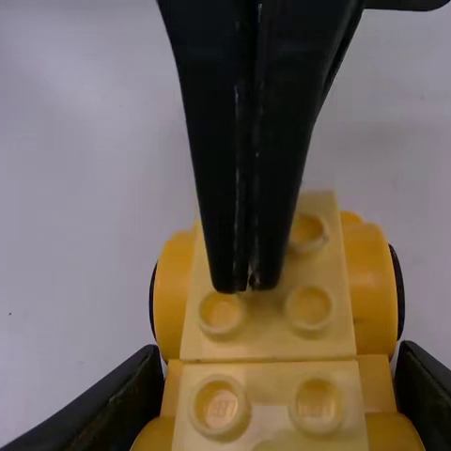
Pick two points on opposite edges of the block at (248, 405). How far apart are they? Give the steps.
Real span: about 3.1 cm
Edges: (178, 405), (362, 405)
Apparent span = 362 - 178 = 184 px
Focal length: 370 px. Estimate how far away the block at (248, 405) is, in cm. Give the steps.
Depth = focal length * real span / apparent span = 370 * 3.1 / 184 = 6.2 cm
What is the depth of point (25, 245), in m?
0.13
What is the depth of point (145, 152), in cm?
15.6
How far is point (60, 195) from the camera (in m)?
0.14
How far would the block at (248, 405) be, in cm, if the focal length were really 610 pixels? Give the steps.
Depth = focal length * real span / apparent span = 610 * 3.1 / 184 = 10.3 cm
